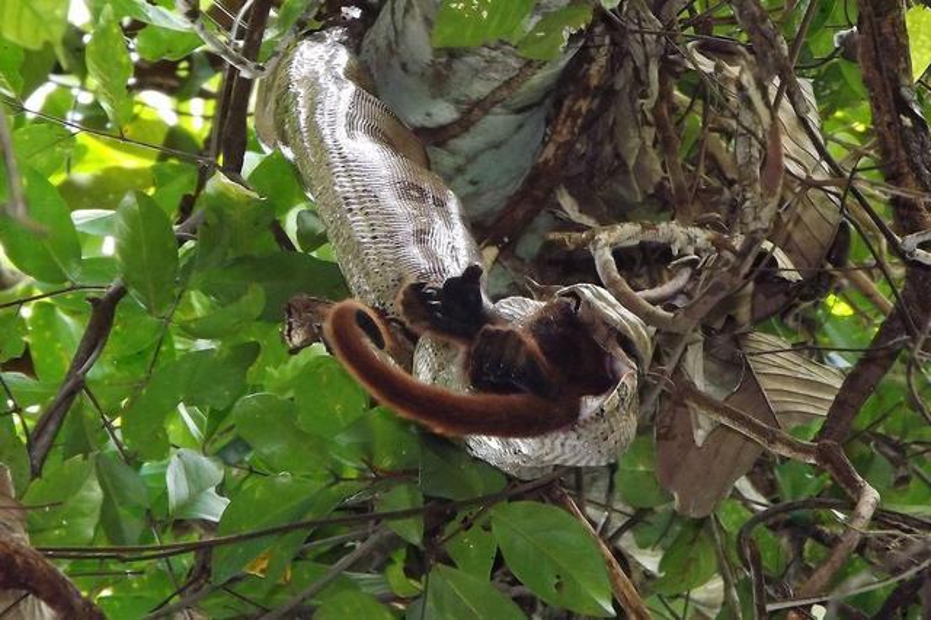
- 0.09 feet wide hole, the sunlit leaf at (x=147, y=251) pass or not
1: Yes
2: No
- 2
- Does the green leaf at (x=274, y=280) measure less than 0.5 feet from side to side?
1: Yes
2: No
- 1
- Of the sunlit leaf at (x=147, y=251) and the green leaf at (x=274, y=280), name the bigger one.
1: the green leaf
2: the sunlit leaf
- 1
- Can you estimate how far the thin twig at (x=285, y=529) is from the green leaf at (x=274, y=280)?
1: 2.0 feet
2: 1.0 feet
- 2
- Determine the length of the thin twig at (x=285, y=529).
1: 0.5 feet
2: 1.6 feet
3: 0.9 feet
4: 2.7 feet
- 2
